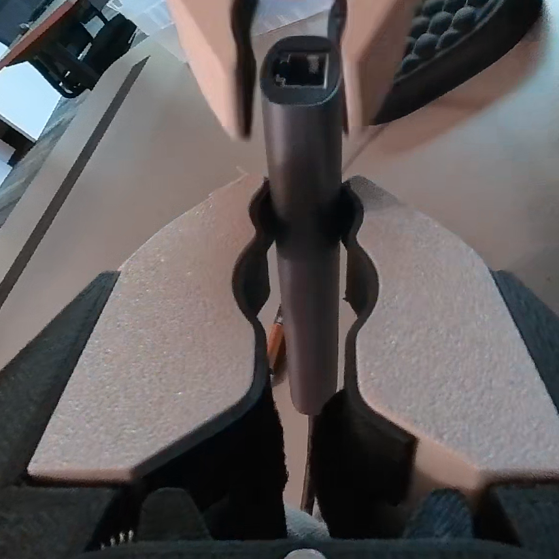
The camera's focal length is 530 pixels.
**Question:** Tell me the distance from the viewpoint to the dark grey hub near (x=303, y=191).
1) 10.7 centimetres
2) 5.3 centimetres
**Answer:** 1

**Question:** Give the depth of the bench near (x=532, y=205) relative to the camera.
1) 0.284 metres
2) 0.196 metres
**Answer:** 2

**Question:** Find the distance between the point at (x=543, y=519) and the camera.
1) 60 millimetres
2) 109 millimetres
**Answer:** 1

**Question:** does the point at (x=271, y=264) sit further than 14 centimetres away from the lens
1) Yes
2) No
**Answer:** 1

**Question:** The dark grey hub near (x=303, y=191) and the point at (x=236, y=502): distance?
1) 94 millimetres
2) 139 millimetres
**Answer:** 2

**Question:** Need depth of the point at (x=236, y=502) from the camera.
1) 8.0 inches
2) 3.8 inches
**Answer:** 1

